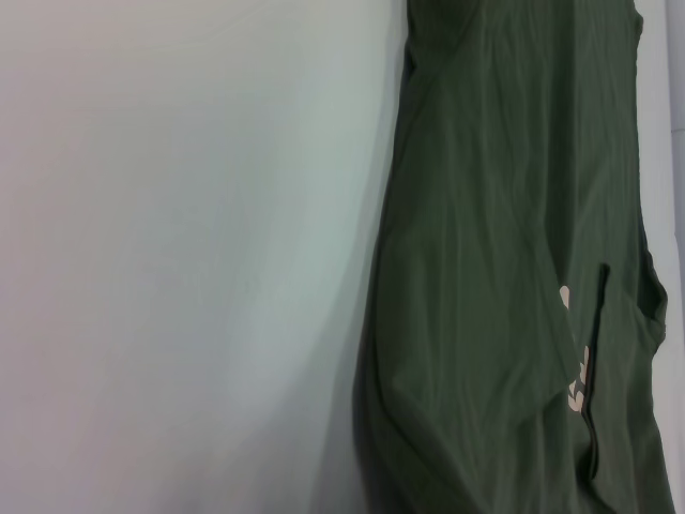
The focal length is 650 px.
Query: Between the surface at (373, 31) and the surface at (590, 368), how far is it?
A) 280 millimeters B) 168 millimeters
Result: A) 280 millimeters
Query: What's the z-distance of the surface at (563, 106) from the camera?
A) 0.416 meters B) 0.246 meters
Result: A) 0.416 meters
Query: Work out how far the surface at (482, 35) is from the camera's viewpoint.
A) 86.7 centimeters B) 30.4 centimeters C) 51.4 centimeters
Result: B) 30.4 centimeters
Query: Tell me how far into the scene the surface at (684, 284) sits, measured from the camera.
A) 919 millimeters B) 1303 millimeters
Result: A) 919 millimeters
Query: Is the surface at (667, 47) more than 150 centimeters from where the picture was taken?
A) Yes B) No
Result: B) No
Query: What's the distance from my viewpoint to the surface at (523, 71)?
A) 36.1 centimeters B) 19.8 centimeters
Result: A) 36.1 centimeters
